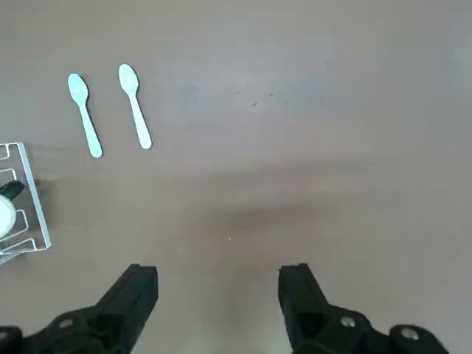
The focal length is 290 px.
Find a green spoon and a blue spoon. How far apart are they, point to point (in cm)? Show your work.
Green spoon: pixel (85, 114), depth ≈ 54.4 cm
Blue spoon: pixel (134, 105), depth ≈ 53.9 cm
Difference across the image ≈ 9.8 cm
Depth difference = 54.4 - 53.9 = 0.5 cm
Total distance = sqrt(difference across the image^2 + depth difference^2) = sqrt(9.8^2 + 0.5^2) = 9.8 cm
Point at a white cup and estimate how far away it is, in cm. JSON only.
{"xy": [6, 216], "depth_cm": 47.4}
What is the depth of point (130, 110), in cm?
54.3
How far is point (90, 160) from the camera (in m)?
0.565
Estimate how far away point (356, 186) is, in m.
0.559
